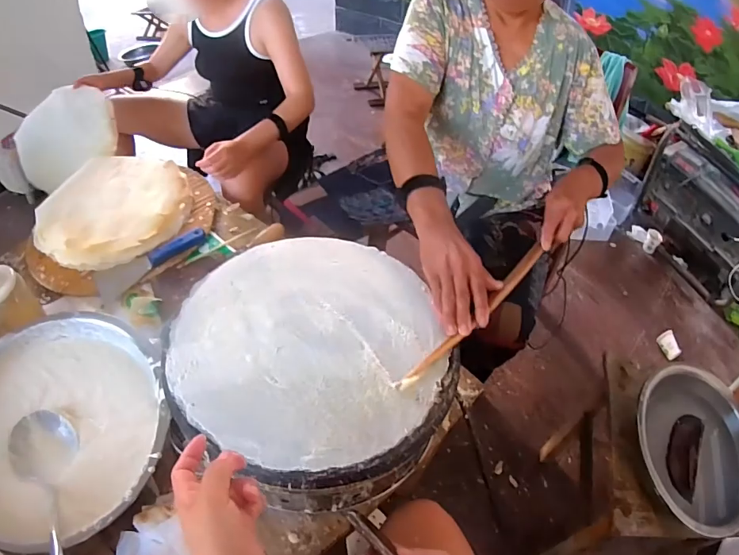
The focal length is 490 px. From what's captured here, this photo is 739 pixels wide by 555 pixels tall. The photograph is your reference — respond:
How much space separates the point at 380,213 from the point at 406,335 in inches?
19.66

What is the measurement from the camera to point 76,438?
0.562m

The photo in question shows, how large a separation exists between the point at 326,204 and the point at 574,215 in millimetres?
527

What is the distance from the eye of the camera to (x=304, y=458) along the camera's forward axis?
19.62 inches

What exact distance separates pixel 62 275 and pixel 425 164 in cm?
72.6

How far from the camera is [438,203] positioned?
2.336ft

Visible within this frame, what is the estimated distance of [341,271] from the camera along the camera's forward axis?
687 mm

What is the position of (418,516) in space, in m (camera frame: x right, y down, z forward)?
(0.072, 0.293, 0.558)

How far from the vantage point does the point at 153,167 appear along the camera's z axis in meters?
1.009

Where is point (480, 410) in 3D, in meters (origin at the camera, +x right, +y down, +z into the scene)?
(0.306, 0.342, 1.259)

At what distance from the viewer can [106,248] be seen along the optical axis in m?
0.846

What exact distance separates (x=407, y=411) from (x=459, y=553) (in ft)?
0.600

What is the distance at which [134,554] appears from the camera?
505 millimetres

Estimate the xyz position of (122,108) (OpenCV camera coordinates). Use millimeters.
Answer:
(-781, -597, 1413)

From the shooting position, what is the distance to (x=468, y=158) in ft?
2.970

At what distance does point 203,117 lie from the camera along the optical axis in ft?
4.595
